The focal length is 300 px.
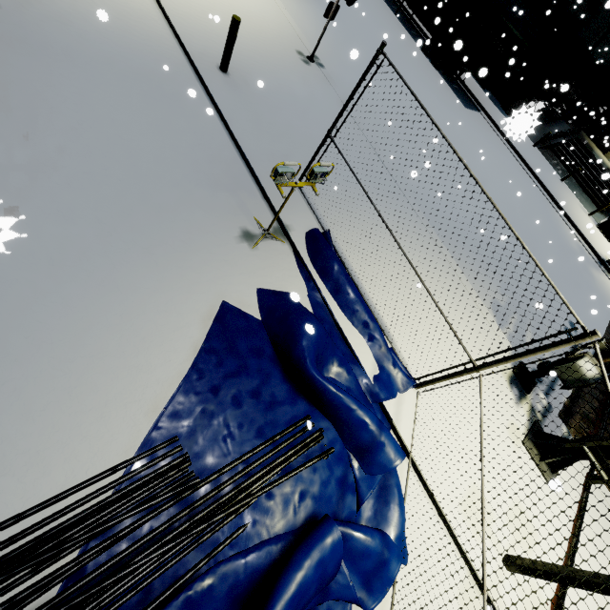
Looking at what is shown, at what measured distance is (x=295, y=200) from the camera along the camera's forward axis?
6.94 meters

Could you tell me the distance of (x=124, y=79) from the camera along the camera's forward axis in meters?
6.25

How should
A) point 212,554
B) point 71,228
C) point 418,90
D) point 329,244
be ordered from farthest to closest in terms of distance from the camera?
point 418,90 → point 329,244 → point 71,228 → point 212,554

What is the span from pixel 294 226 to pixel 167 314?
3239 mm

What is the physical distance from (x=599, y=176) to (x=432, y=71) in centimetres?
1787

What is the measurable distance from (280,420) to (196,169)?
199 inches

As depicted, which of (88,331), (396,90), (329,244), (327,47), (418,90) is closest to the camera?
(88,331)

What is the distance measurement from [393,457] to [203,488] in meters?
2.90

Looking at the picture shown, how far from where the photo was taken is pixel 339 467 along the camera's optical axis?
4762mm

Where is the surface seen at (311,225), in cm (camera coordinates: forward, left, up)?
(682, -14, 178)

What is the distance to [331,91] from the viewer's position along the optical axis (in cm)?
1025

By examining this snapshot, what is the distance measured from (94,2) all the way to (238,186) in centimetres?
540

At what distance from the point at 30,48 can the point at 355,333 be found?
26.0 ft

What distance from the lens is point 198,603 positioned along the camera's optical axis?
3252mm

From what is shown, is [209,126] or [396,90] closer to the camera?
[209,126]

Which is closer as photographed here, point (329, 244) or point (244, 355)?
point (244, 355)

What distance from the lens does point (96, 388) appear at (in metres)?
3.79

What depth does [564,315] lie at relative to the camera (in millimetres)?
12211

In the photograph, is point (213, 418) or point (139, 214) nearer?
point (213, 418)

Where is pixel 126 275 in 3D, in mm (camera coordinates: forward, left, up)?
(4555, 2669, 434)

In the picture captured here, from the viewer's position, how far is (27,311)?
3789 millimetres

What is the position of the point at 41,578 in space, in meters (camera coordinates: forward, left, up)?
(2.87, 2.48, -2.57)

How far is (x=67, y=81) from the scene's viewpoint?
18.2 ft
